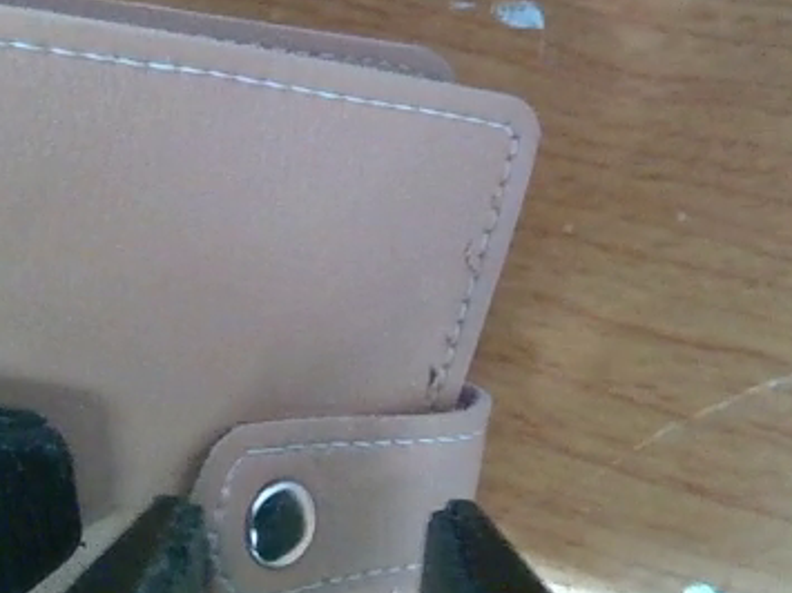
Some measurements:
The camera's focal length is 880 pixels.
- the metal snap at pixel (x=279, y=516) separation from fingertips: 0.007 m
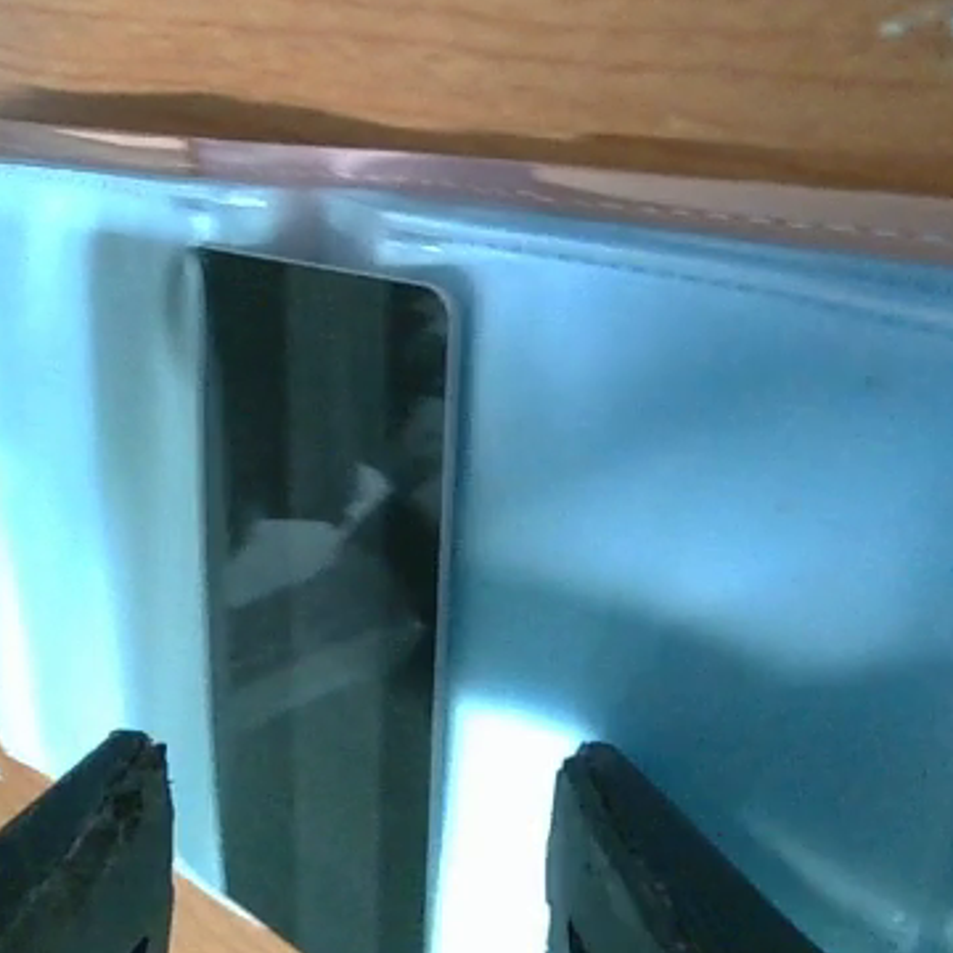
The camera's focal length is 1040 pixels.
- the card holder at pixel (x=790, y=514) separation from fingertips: 0.044 m
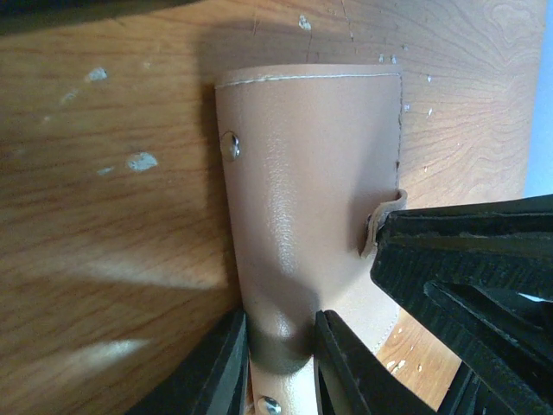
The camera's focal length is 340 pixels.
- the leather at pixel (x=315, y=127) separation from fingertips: 0.057 m
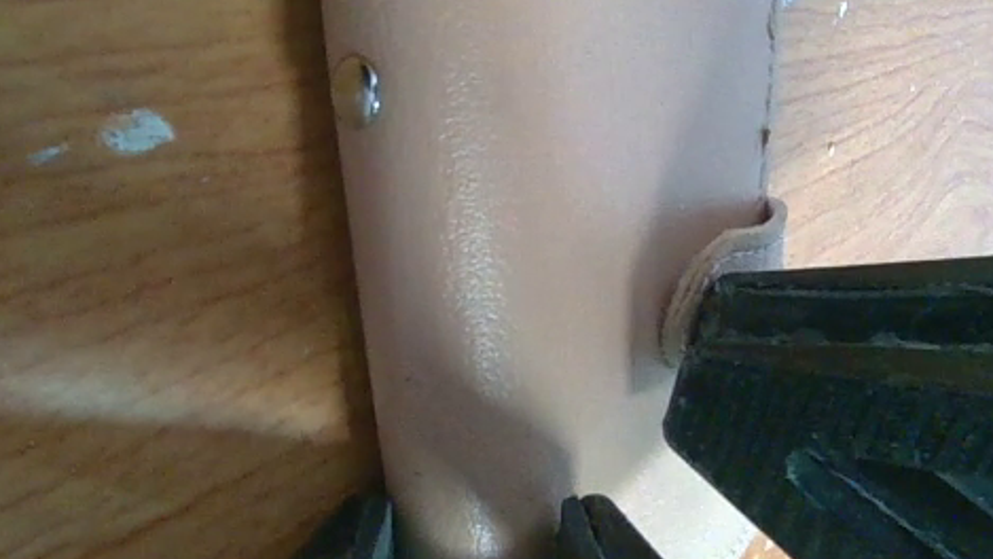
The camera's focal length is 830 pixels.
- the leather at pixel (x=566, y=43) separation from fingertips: 0.057 m
